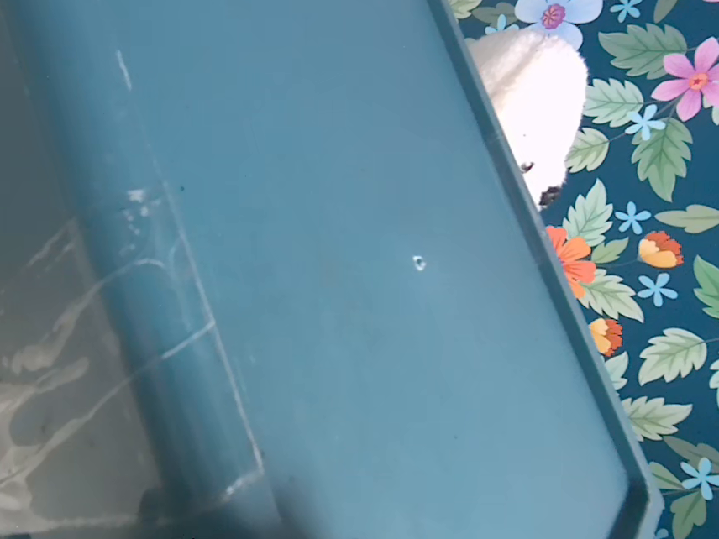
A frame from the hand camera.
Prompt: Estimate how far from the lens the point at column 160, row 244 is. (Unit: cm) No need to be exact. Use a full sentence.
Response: The depth of the point at column 160, row 244 is 9 centimetres.

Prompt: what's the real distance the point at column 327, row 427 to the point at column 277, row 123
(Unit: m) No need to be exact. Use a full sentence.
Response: From the point at column 327, row 427 to the point at column 277, row 123 it is 0.07 metres.

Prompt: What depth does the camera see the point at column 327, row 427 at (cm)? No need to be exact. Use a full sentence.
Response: Looking through the camera, the point at column 327, row 427 is about 12 centimetres away.

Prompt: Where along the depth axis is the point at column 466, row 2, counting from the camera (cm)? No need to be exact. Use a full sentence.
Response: The depth of the point at column 466, row 2 is 78 centimetres.

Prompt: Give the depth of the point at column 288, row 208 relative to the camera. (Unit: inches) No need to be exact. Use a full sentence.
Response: From where the picture was taken, the point at column 288, row 208 is about 5 inches away.

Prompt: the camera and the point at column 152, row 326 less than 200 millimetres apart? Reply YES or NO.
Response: YES

